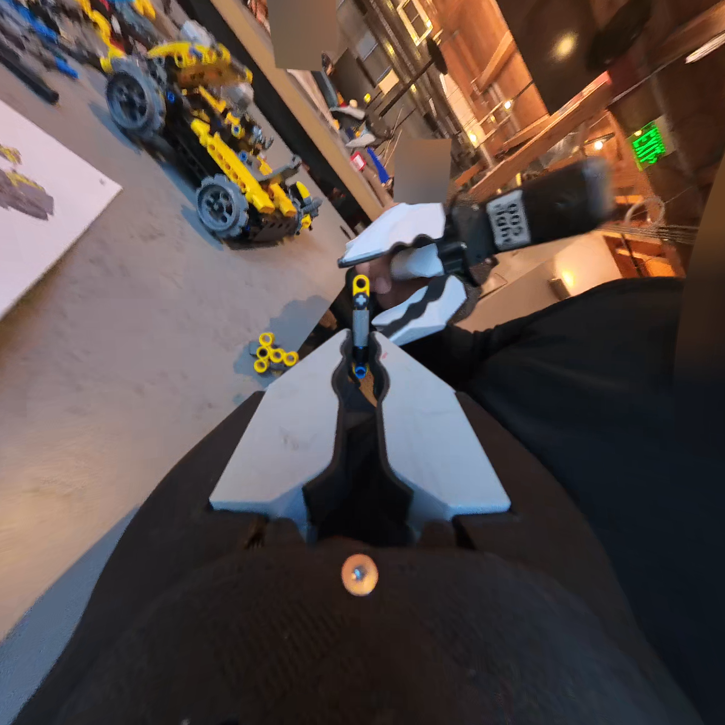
Estimate the distance that separates the point at x=195, y=389 and the point at x=691, y=193.
1: 186.7 inches 2: 373.4 inches
1
Estimate the camera's range to the point at x=691, y=193.
1: 235.2 inches 2: 119.3 inches 3: 167.5 inches
2
Depth of the point at x=619, y=457 from the viewer?
1: 5.6 inches 2: 7.9 inches
2
